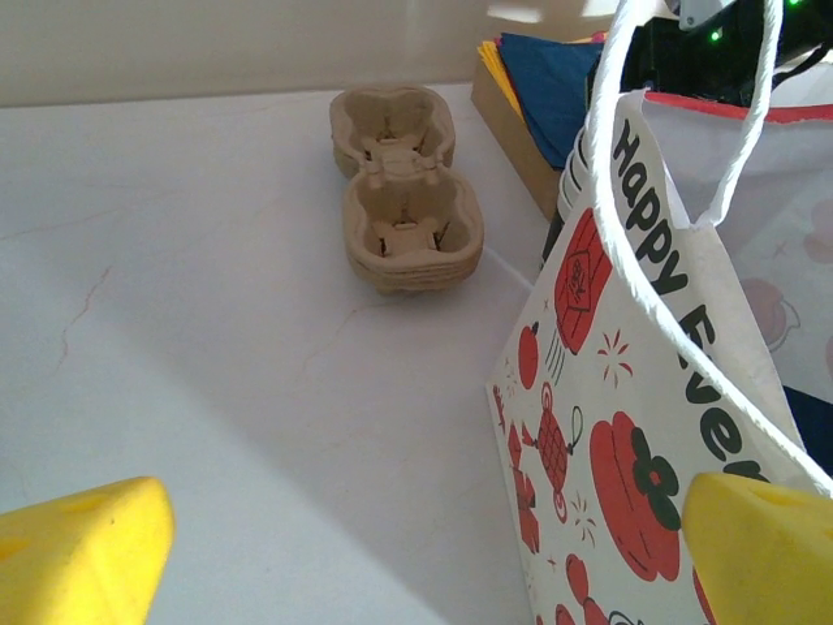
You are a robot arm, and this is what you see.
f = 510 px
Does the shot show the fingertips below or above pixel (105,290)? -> Below.
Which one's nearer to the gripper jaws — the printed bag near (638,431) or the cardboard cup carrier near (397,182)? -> The printed bag.
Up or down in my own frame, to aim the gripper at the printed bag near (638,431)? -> Down.
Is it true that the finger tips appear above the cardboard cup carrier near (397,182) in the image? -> No.
